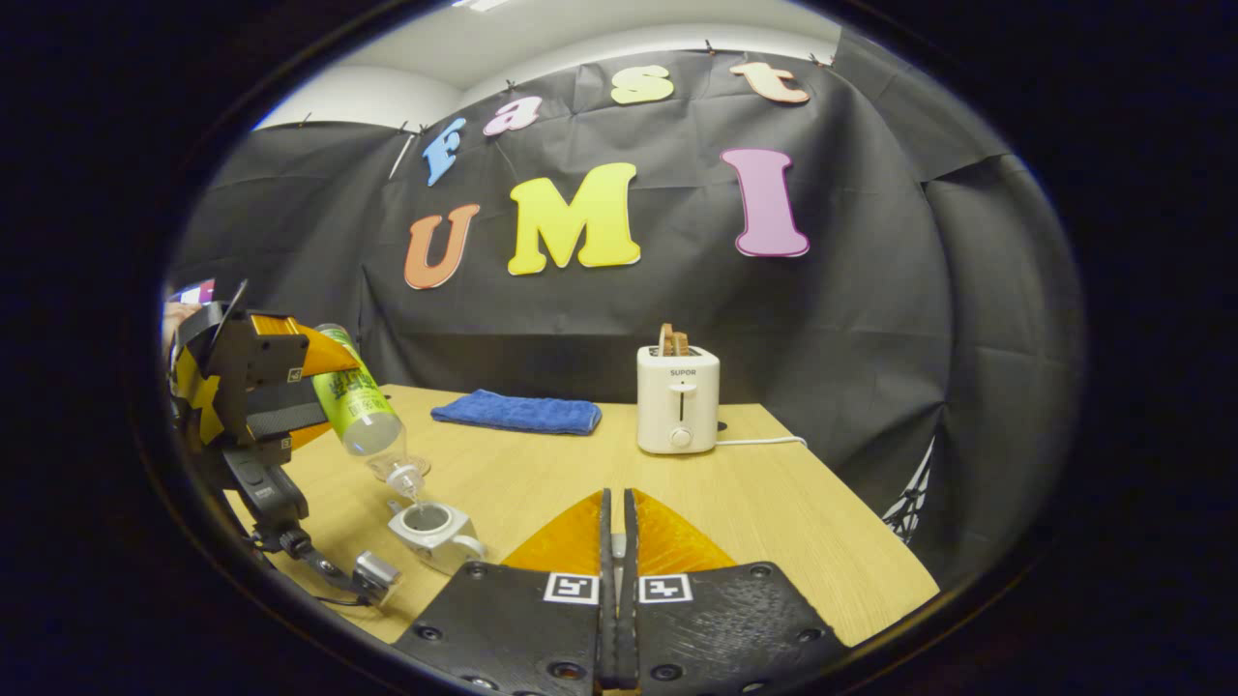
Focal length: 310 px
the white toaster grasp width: 117 mm.
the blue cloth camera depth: 587 mm.
